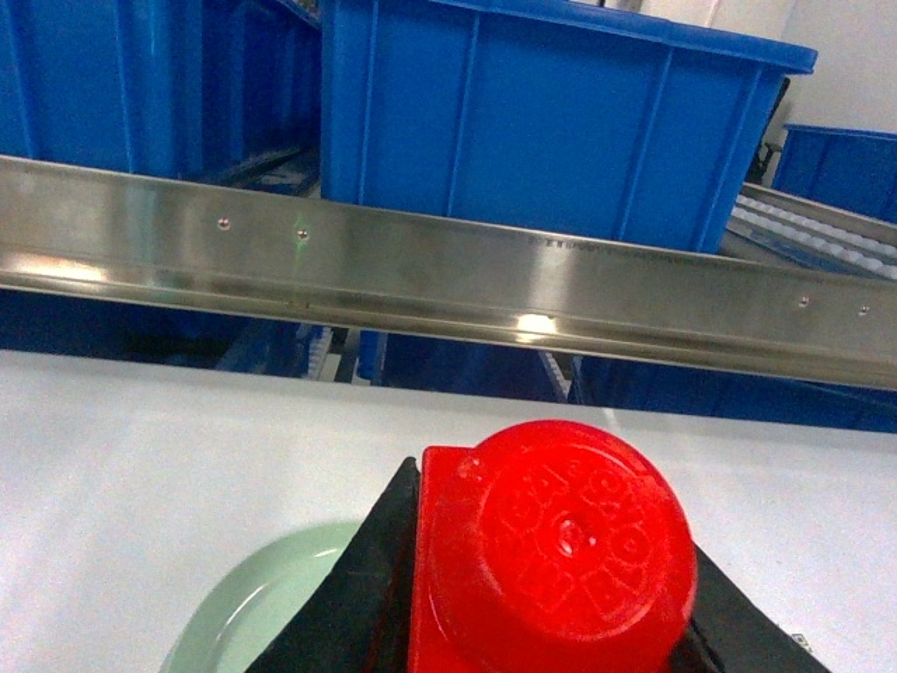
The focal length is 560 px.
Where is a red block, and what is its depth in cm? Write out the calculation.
Position in the image: (552, 567)
Edges: (416, 546), (694, 546)
Span in the image = 694 - 416 = 278 px
Physical span: about 3.4 cm
Distance from the camera = focal length * physical span / span in the image = 560 * 3.4 / 278 = 6.8 cm
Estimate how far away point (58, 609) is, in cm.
31.5
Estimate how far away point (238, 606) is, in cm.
32.1
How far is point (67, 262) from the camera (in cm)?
41.2
